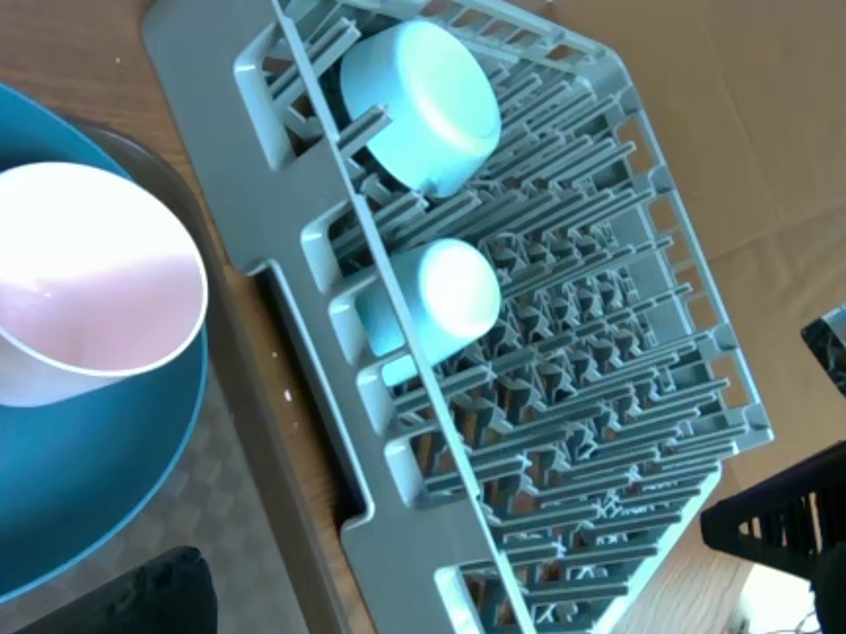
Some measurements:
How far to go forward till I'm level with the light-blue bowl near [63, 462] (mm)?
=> The approach depth from the fingertips to the light-blue bowl is about 138mm.
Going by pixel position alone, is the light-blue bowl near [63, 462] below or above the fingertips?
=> In the shot, the light-blue bowl near [63, 462] is above the fingertips.
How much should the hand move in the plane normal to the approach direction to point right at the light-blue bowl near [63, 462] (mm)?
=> To center the light-blue bowl near [63, 462] on the tool axis, the gripper moves 180mm to the left and 80mm down.
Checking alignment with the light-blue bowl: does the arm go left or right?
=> The side of the gripper that the light-blue bowl is on is the left.
